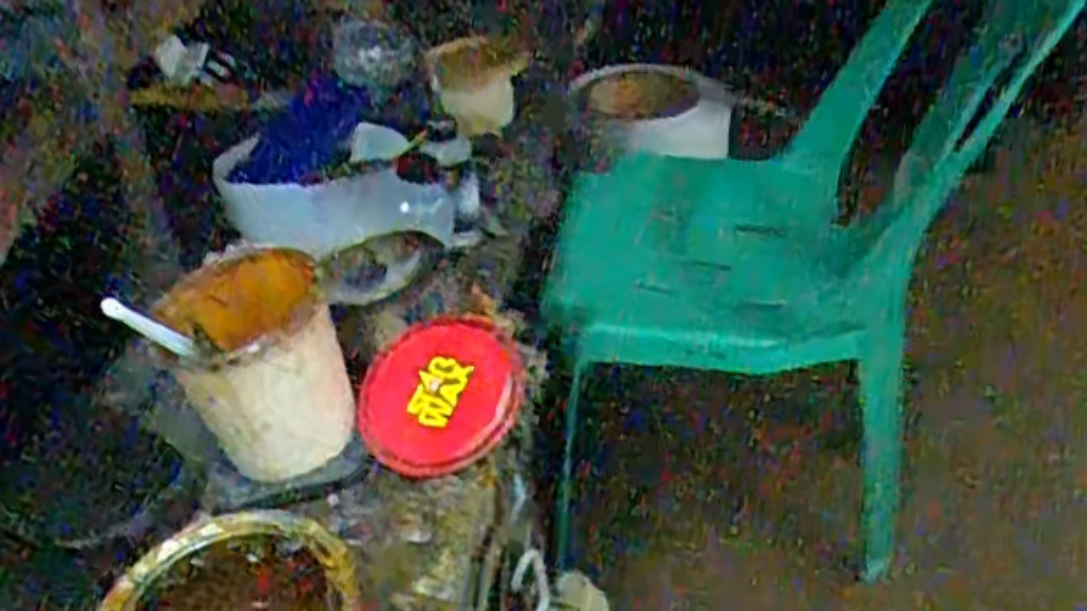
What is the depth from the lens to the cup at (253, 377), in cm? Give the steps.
Opposite edges: (219, 252), (295, 478)
Physical span across the view ≈ 12.9 cm
Span in pixels = √((295 − 219)² + (478 − 252)²) = 238 px
Focal length ≈ 1010 px
Distance from the camera = focal length × physical span ÷ span in pixels = 1010 × 12.9 ÷ 238 = 54.7 cm
